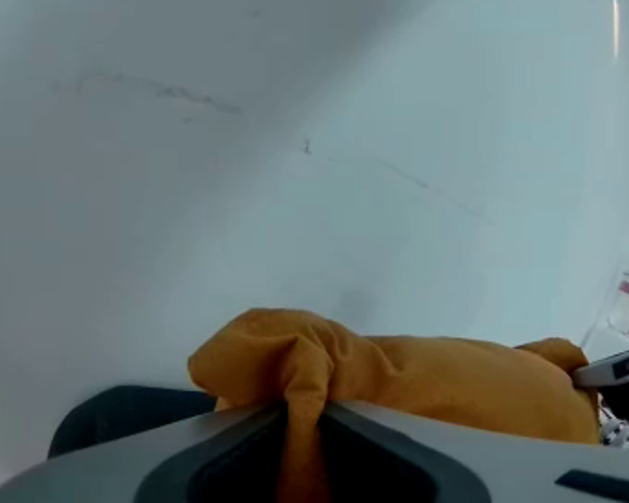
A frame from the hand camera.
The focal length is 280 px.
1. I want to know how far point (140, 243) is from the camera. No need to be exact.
I'd say 21 cm.
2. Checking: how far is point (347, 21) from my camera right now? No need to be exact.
Somewhere near 22 cm.
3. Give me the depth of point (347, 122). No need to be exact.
26 cm, roughly.
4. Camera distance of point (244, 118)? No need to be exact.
22 cm or so.
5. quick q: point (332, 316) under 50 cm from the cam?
yes
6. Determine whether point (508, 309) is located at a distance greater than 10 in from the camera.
yes
